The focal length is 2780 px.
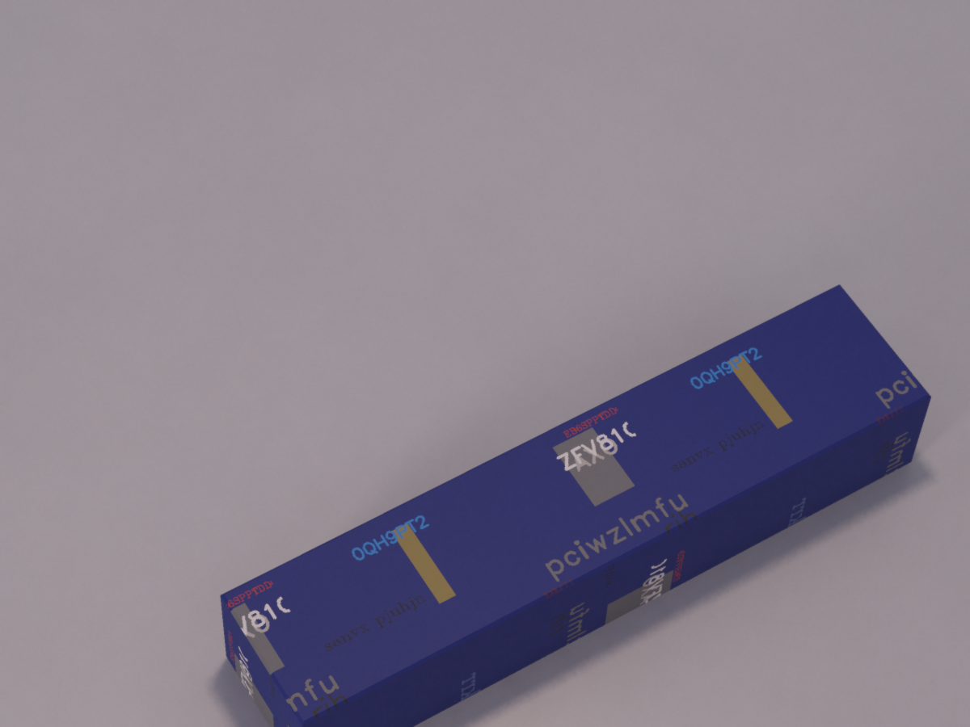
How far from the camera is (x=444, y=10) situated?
33.94 inches

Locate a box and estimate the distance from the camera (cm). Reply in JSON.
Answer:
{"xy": [576, 524], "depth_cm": 72.1}

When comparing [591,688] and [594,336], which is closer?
[591,688]

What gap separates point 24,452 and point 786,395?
0.21 meters

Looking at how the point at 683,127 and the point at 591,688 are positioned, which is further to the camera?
the point at 683,127

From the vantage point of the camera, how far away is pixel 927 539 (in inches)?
30.03

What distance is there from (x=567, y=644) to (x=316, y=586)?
75 millimetres

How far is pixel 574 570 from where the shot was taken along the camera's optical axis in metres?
0.71

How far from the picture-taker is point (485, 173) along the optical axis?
828 mm

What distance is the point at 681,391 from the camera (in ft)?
2.44

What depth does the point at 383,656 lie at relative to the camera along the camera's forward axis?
69.8 cm

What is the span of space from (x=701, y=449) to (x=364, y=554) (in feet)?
0.31

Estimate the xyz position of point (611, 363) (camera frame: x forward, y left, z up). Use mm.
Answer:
(791, -36, 0)

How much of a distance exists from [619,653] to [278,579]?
9.6 cm

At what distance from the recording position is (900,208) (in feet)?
2.71

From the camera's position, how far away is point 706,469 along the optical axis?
0.73 metres

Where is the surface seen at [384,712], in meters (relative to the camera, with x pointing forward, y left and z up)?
(0.709, 0.026, -0.089)

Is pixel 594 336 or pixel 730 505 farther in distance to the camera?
pixel 594 336
